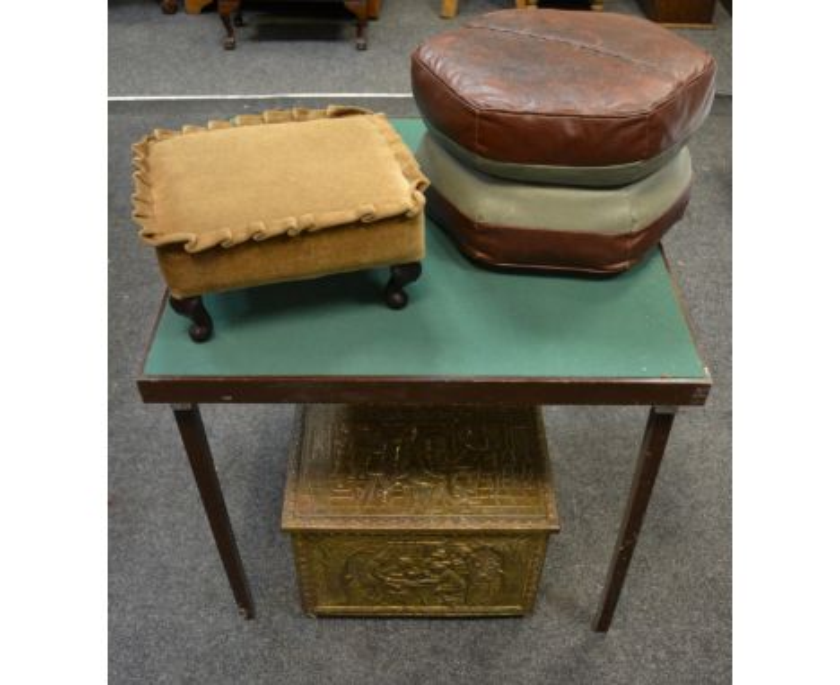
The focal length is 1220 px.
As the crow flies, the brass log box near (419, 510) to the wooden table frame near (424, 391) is thirty-five centimetres.
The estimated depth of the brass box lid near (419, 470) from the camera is two hundred two centimetres.
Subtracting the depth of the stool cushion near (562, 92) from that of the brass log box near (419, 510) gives twenty-six centimetres.
